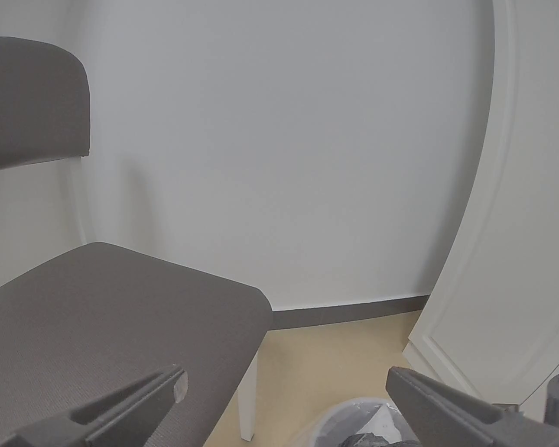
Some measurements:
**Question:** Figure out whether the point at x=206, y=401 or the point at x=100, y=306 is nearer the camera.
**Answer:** point at x=206, y=401

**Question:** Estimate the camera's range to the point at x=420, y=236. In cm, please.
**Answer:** 75.7

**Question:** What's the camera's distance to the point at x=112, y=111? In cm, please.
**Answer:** 43.9

